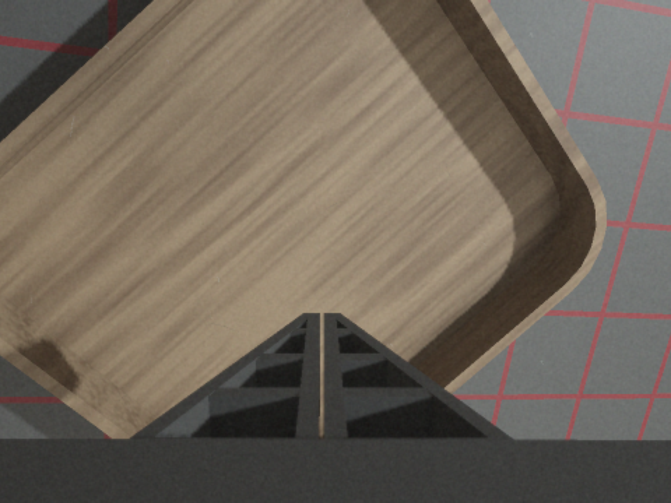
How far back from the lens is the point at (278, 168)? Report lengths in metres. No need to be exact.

0.21 metres

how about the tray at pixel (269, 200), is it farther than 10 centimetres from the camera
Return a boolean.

true

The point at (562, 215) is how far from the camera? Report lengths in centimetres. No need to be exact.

25 centimetres

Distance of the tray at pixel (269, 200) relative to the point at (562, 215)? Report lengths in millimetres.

133 millimetres

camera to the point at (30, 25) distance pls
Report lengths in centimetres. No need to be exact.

18 centimetres

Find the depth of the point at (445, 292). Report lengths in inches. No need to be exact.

10 inches

